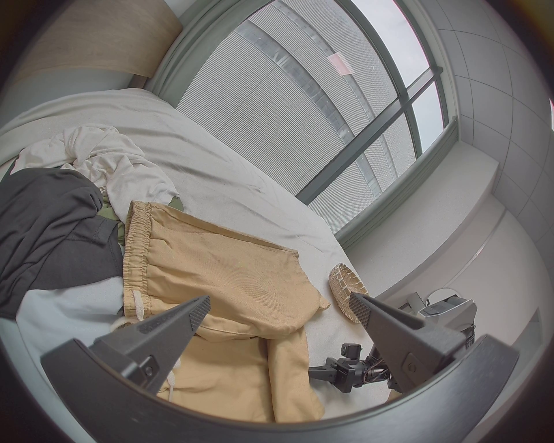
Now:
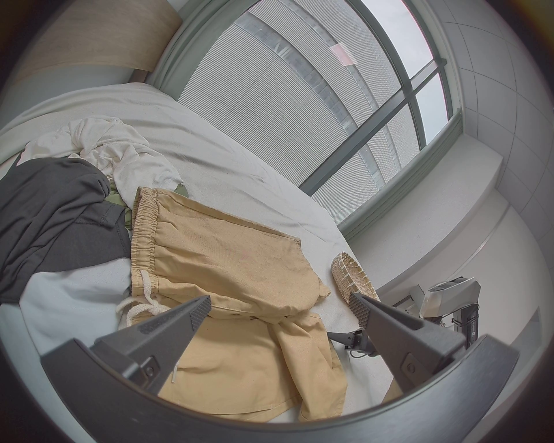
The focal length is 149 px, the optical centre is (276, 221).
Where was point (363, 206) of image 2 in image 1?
[360, 214]
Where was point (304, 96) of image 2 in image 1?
[302, 106]
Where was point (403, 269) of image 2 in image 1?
[401, 277]
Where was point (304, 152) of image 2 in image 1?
[301, 161]
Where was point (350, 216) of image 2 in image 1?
[347, 225]
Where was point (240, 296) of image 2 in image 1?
[236, 317]
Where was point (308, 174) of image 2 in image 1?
[305, 183]
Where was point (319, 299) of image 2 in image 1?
[318, 313]
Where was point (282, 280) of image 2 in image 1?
[279, 296]
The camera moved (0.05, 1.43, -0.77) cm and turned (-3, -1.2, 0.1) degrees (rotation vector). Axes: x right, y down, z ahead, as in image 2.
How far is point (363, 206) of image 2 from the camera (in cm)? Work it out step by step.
Match in image 1: (360, 214)
Lens distortion: too large to triangulate
Depth by eye: about 163.8 cm
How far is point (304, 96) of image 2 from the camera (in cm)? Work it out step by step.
Match in image 1: (302, 106)
Lens distortion: too large to triangulate
Depth by eye: about 94.3 cm
